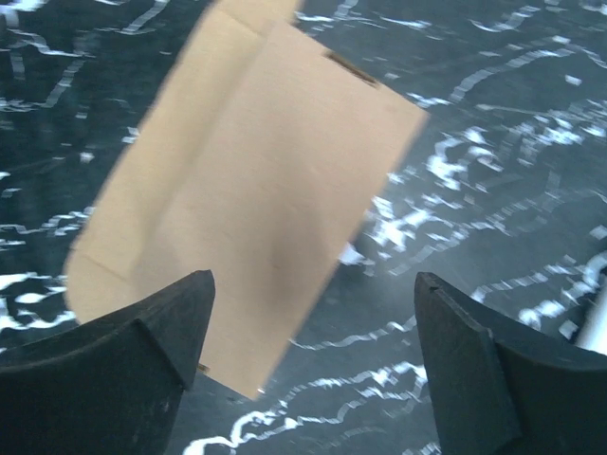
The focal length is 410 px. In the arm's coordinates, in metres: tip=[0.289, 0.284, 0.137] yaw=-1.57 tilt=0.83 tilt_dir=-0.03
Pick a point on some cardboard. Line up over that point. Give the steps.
Cardboard: pixel (244, 204)
Where the gripper would land: (312, 260)
Error right in the image: about -0.035 m
Error up in the image: about 0.030 m
Image right, in the arm's axes = (cos(yaw), sin(yaw)) = (cos(-1.57), sin(-1.57)) = (0.001, -1.000)
Image up, in the arm's axes = (-sin(yaw), cos(yaw)) = (1.000, 0.001)
Move = error right * image right + error up * image up = -0.035 * (0.001, -1.000) + 0.030 * (1.000, 0.001) = (0.030, 0.035) m
Target = tip + move = (0.289, 0.284) + (0.030, 0.035) = (0.319, 0.319) m
Distance to move = sqrt(0.030^2 + 0.035^2) = 0.046 m
Lined up to begin with (within 0.02 m)? 0.046 >= 0.02, so no
